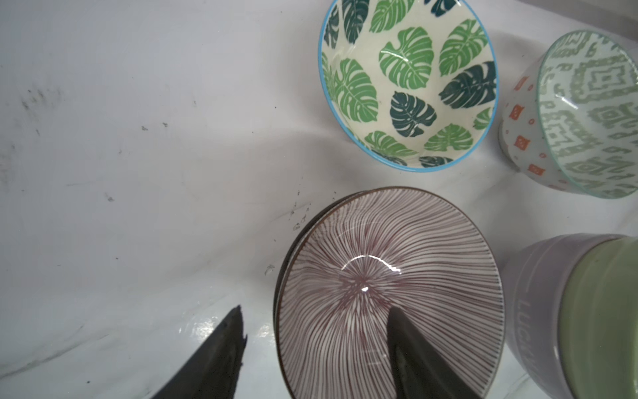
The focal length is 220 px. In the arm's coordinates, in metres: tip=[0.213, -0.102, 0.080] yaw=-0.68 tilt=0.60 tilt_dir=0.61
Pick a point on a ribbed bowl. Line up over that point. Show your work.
Ribbed bowl: at (389, 269)
Where the gripper would land: (295, 278)
Offset right in the image ≈ 0.061 m
Offset up in the image ≈ 0.009 m
Image right, in the arm's axes = (cos(yaw), sin(yaw)) = (cos(-0.68), sin(-0.68)) = (0.778, -0.629)
Image up, in the arm's axes = (-sin(yaw), cos(yaw)) = (0.629, 0.778)
Move = offset right * image right + offset up * image up = 0.061 * (0.778, -0.629) + 0.009 * (0.629, 0.778) = (0.053, -0.031) m
Goal = tip + move = (0.213, -0.102) + (0.053, -0.031) = (0.266, -0.133) m
Distance to move = sqrt(0.053^2 + (-0.031)^2) = 0.061 m
Already lined up (within 0.02 m)? 0.061 >= 0.02, so no
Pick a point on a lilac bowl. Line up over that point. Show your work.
Lilac bowl: at (538, 293)
Where the gripper would land: (295, 278)
Offset right in the image ≈ 0.150 m
Offset up in the image ≈ -0.004 m
Image right, in the arm's axes = (cos(yaw), sin(yaw)) = (cos(-0.68), sin(-0.68)) = (0.778, -0.629)
Image up, in the arm's axes = (-sin(yaw), cos(yaw)) = (0.629, 0.778)
Move = offset right * image right + offset up * image up = 0.150 * (0.778, -0.629) + (-0.004) * (0.629, 0.778) = (0.114, -0.097) m
Goal = tip + move = (0.213, -0.102) + (0.114, -0.097) = (0.327, -0.199) m
Distance to move = sqrt(0.114^2 + (-0.097)^2) = 0.150 m
Already lined up (within 0.02 m)? 0.150 >= 0.02, so no
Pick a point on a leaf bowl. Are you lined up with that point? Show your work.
Leaf bowl: at (407, 86)
Where the gripper would land: (295, 278)
Offset right in the image ≈ 0.093 m
Offset up in the image ≈ 0.143 m
Image right, in the arm's axes = (cos(yaw), sin(yaw)) = (cos(-0.68), sin(-0.68)) = (0.778, -0.629)
Image up, in the arm's axes = (-sin(yaw), cos(yaw)) = (0.629, 0.778)
Move = offset right * image right + offset up * image up = 0.093 * (0.778, -0.629) + 0.143 * (0.629, 0.778) = (0.162, 0.053) m
Goal = tip + move = (0.213, -0.102) + (0.162, 0.053) = (0.375, -0.049) m
Distance to move = sqrt(0.162^2 + 0.053^2) = 0.170 m
Lined up (within 0.02 m)? 0.170 >= 0.02, so no
